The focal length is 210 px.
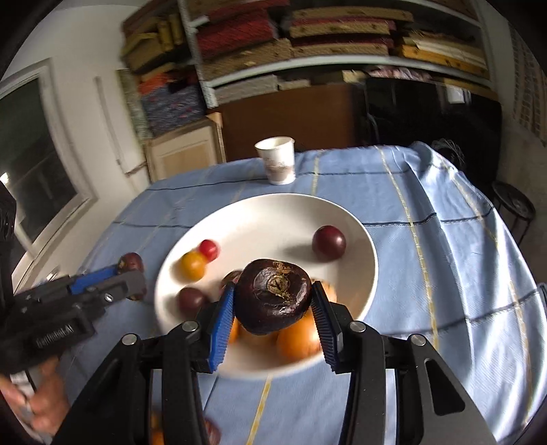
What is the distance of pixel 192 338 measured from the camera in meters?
0.07

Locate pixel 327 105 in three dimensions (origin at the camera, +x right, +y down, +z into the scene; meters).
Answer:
(0.285, -0.695, 0.966)

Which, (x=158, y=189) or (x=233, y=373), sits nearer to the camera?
(x=233, y=373)

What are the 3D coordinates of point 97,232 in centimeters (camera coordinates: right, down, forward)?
(-114.9, -0.9, 100.5)

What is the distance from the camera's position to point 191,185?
0.52 meters

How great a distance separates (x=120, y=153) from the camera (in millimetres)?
1119

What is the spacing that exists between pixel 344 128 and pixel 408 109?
0.38 m

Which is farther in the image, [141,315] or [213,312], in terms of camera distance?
[141,315]

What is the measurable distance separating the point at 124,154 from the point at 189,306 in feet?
4.99

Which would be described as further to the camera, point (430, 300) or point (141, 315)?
point (141, 315)

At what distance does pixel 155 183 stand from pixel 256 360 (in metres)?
0.64

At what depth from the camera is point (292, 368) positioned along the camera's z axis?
0.13 meters

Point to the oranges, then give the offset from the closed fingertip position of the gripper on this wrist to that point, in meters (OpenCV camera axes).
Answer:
[298,338], offset (0.016, 0.041, 0.012)

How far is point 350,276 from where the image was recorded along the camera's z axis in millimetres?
210

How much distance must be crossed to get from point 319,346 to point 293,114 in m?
1.18

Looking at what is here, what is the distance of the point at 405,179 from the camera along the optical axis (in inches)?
13.60

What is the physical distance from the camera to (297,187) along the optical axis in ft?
1.30

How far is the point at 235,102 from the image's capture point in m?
1.07
